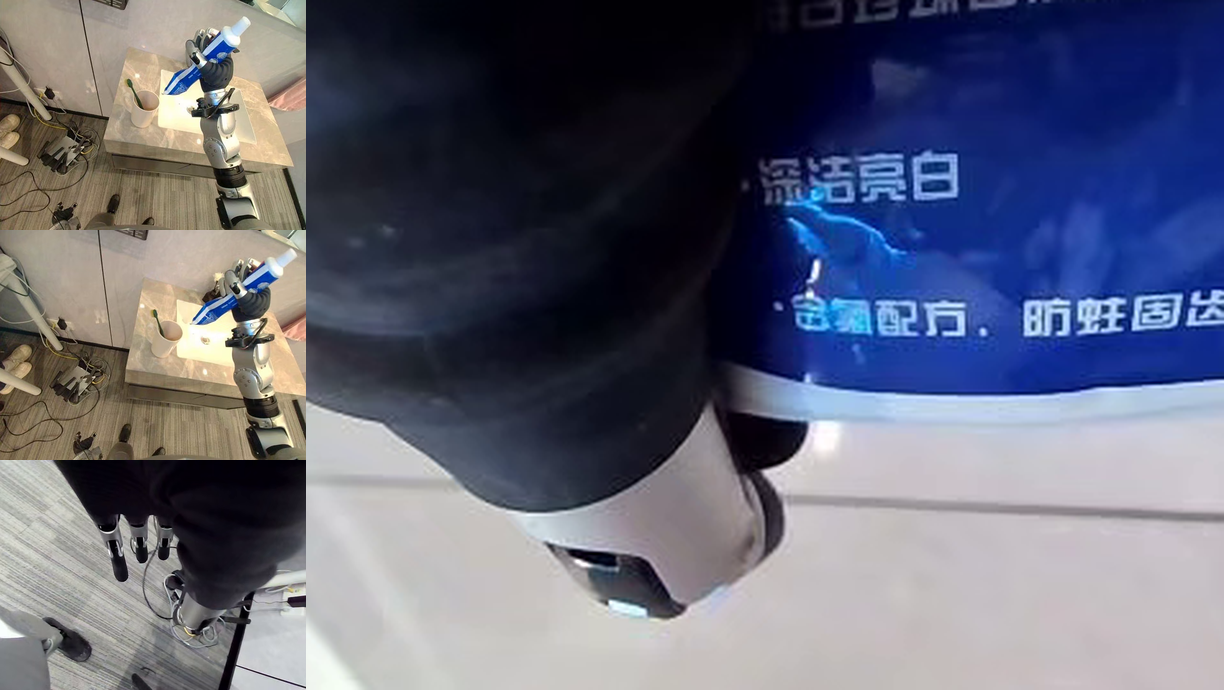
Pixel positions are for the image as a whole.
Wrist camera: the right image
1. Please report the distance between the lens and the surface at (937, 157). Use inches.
The surface at (937, 157) sits about 3 in away.
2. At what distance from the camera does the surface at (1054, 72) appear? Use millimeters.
Somewhere near 63 mm.
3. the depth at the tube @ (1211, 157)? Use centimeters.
Looks like 6 cm.
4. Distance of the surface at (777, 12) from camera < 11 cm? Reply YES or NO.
YES
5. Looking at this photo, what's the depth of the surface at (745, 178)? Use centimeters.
It's 7 cm away.
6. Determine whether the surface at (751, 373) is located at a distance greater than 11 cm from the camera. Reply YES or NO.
NO
